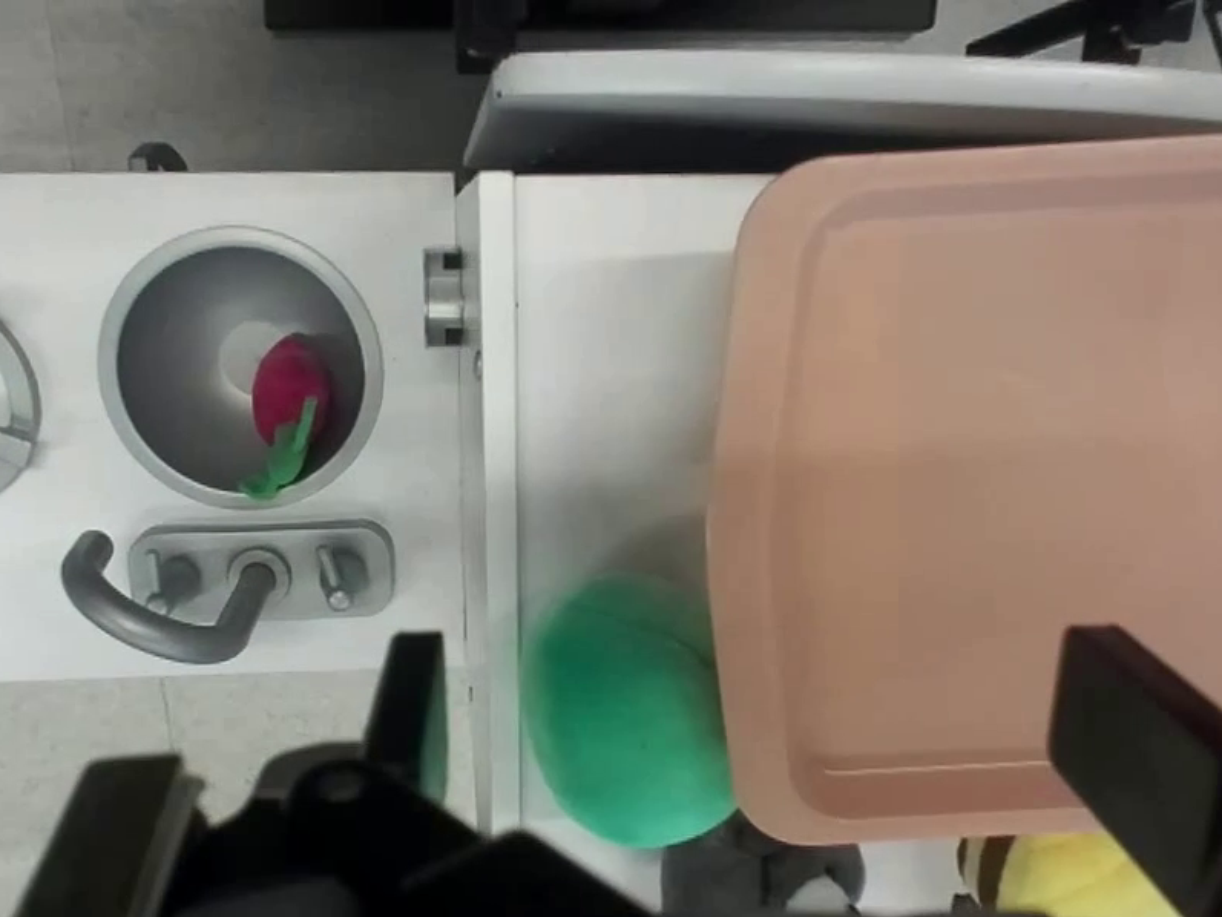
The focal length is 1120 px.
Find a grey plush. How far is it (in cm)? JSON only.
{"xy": [725, 873], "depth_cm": 30.7}
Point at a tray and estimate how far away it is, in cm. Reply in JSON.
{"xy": [1155, 462], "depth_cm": 24.7}
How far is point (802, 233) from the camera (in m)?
0.22
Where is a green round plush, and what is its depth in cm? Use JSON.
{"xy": [626, 713], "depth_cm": 26.0}
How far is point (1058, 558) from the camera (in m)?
0.25
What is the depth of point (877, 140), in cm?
28.4
